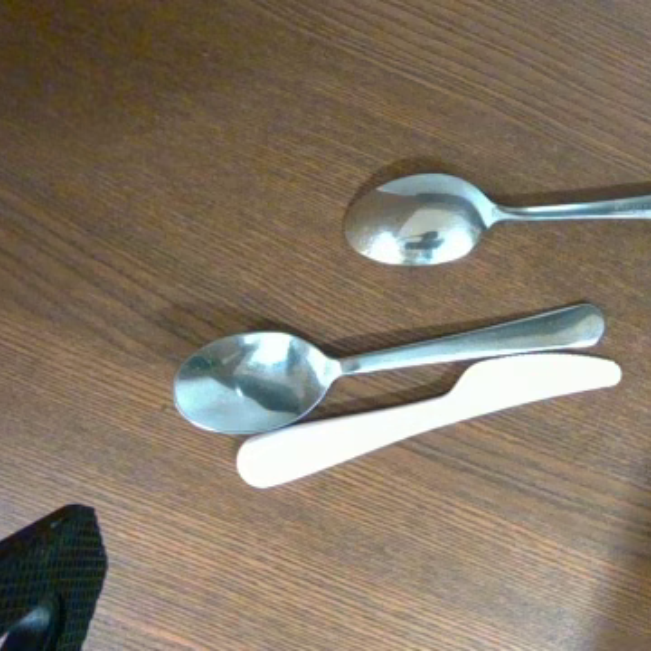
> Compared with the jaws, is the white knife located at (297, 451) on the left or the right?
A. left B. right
A.
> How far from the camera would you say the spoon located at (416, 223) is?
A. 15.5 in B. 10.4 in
B.
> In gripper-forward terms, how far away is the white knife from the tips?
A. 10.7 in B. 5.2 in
B.
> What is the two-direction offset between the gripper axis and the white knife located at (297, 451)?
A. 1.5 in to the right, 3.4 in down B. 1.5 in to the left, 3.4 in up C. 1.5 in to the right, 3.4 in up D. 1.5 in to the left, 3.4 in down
D.
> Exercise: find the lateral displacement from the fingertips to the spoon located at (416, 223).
0.6 in to the right
